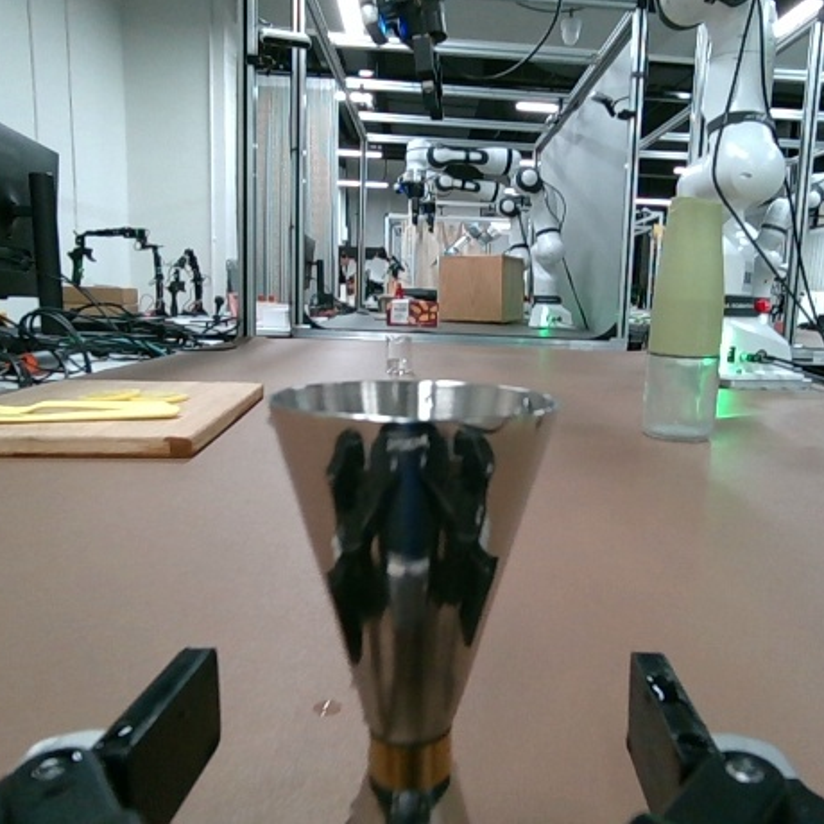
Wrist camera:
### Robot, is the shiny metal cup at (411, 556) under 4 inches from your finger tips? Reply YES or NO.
YES

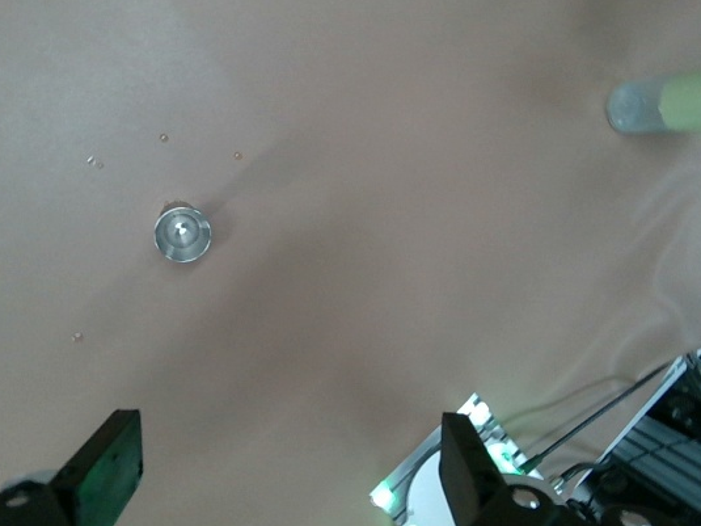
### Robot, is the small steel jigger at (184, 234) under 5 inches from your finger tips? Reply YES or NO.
NO

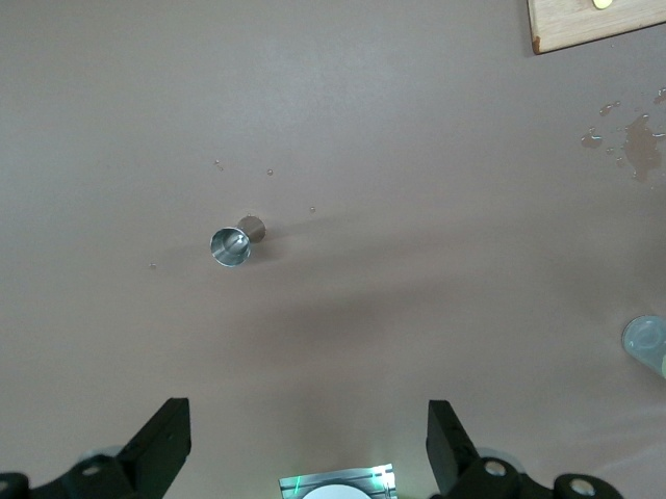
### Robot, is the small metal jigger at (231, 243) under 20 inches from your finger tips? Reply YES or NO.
YES

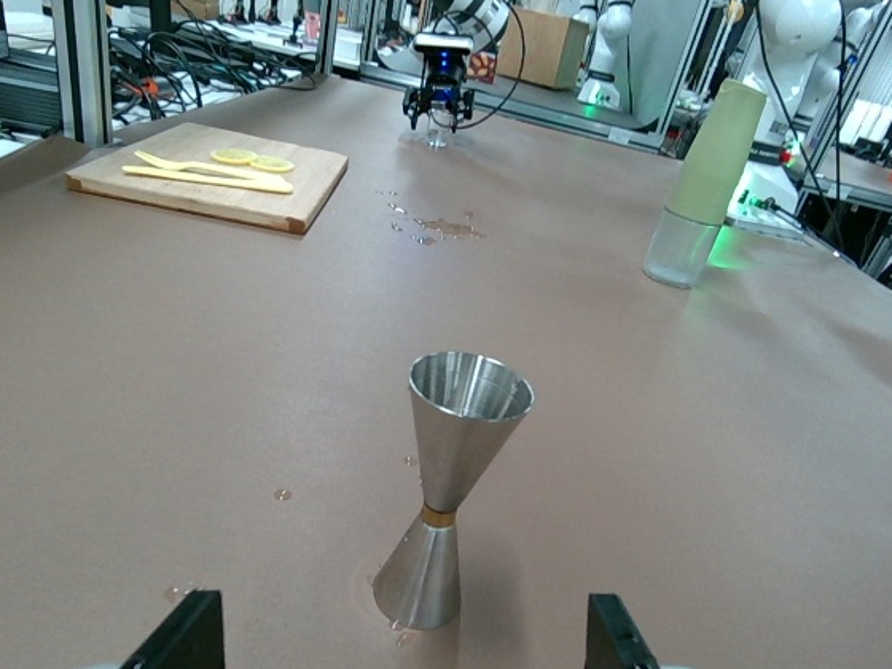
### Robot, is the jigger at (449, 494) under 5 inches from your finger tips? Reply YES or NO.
YES

